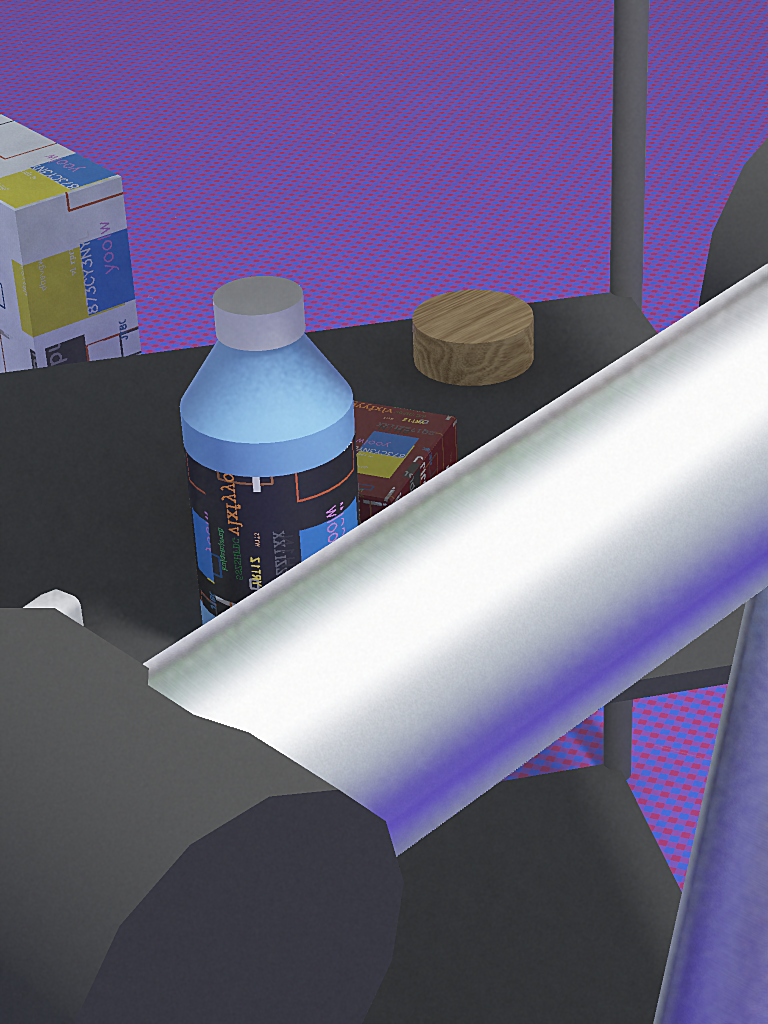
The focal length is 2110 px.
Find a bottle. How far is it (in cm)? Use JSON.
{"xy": [265, 445], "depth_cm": 69.7}
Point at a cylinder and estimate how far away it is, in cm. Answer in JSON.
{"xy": [473, 337], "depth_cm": 90.9}
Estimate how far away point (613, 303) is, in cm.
97.7
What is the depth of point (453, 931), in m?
1.028
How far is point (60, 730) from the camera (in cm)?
40.3
